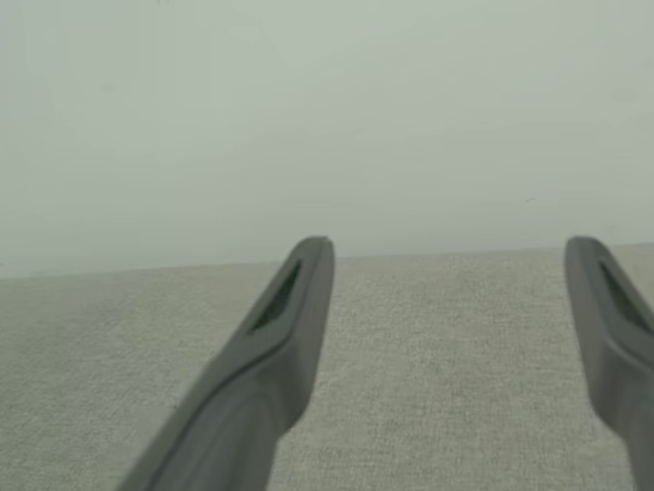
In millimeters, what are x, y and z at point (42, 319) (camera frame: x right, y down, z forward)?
(-236, 62, 541)

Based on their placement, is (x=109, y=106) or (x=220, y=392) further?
(x=109, y=106)

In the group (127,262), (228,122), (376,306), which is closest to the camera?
(376,306)

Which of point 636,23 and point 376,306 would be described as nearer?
point 376,306

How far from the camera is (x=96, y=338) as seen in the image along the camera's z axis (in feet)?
1.589

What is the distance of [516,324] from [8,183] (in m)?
0.740

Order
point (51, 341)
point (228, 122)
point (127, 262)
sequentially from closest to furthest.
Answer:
point (51, 341), point (228, 122), point (127, 262)

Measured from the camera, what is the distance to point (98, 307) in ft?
1.789

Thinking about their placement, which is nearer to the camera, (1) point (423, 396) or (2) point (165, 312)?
(1) point (423, 396)

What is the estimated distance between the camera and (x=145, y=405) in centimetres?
38.6

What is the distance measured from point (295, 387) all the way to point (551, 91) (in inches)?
23.41

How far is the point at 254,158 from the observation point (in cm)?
73.5

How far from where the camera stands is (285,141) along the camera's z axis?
714 mm

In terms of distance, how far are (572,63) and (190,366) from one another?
47.2 cm

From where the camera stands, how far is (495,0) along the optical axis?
57.6 cm

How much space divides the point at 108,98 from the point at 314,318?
73.6cm

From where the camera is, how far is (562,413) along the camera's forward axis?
29.7cm

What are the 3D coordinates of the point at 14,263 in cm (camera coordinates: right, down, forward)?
(-43.8, 2.4, 91.8)

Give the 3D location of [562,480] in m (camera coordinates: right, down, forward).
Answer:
(0.110, 0.111, 0.261)

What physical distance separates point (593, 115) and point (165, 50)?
496 millimetres

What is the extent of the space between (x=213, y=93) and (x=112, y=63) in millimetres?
127

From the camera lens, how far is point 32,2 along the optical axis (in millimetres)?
734

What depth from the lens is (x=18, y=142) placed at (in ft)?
2.709
